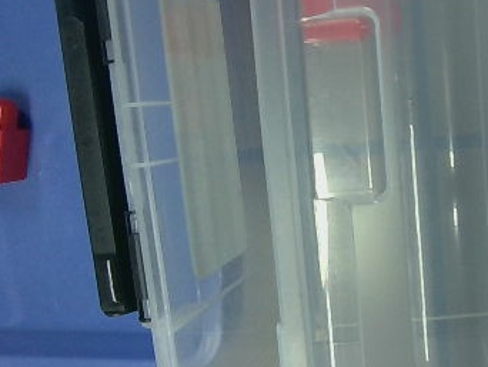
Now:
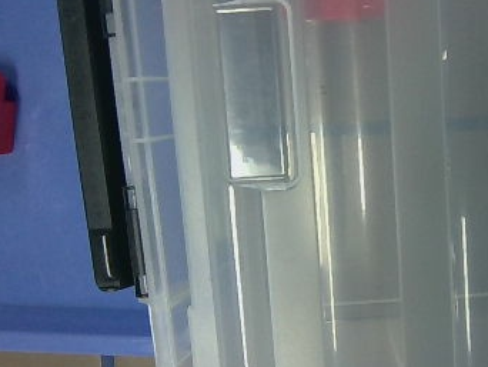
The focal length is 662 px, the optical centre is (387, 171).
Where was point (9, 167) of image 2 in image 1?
[23, 194]
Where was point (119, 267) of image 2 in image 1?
[124, 292]
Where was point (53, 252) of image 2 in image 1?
[66, 276]
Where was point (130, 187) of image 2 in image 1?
[132, 212]
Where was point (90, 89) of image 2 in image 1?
[93, 115]
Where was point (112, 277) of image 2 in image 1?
[117, 302]
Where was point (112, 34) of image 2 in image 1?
[111, 61]
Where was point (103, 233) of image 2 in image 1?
[107, 258]
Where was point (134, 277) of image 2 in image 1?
[138, 302]
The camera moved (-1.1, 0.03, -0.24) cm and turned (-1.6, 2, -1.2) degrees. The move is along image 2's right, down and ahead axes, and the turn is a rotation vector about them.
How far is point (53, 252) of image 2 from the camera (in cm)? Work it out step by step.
Same point in image 1: (66, 276)
Lens distortion: small
With the camera's turn undone = (66, 276) rotated by (1.6, -2, 1.2) degrees = (36, 252)
Shift in x = 36 - 53 = -17 px
Pixels from centre = 36 - 387 = -351 px
Depth = (focal length × move right - pixels from centre × move ahead) / shift = (662 × (-1.1) - (-351) × (-0.24)) / (-17) = (-728.2 - 84.24) / (-17) = -812.44 / (-17) = 47.8 cm
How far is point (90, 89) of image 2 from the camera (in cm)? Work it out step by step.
Same point in image 1: (93, 115)
Lens distortion: small
With the camera's turn undone = (93, 115) rotated by (1.6, -2, 1.2) degrees = (65, 89)
Shift in x = 65 - 90 = -25 px
Pixels from centre = 65 - 387 = -322 px
Depth = (focal length × move right - pixels from centre × move ahead) / shift = (662 × (-1.1) - (-322) × (-0.24)) / (-25) = (-728.2 - 77.28) / (-25) = -805.48 / (-25) = 32.2 cm
